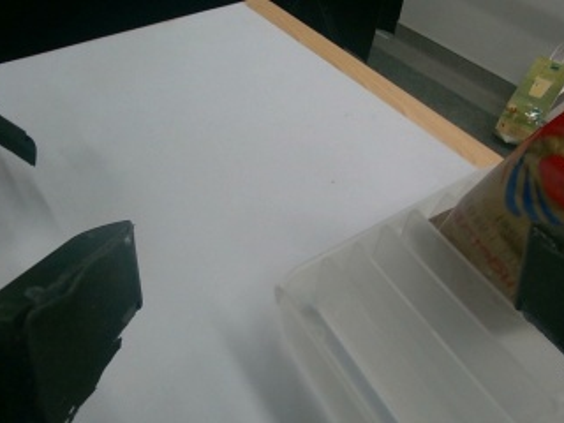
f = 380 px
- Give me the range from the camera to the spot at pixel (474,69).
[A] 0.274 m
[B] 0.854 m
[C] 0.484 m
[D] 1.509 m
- [D]
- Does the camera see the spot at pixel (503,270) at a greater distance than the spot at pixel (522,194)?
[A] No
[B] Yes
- [B]
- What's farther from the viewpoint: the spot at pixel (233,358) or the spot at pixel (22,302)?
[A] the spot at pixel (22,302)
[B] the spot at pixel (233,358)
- [B]
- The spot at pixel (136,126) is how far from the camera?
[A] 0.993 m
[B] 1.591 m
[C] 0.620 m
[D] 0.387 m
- [D]
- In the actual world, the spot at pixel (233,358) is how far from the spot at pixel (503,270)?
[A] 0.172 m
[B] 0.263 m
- [A]
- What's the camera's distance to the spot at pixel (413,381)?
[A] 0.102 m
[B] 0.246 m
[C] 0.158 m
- [B]
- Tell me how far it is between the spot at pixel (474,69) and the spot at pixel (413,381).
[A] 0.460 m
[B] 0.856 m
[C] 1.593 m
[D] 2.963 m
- [C]
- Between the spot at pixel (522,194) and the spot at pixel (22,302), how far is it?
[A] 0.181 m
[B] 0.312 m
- [A]
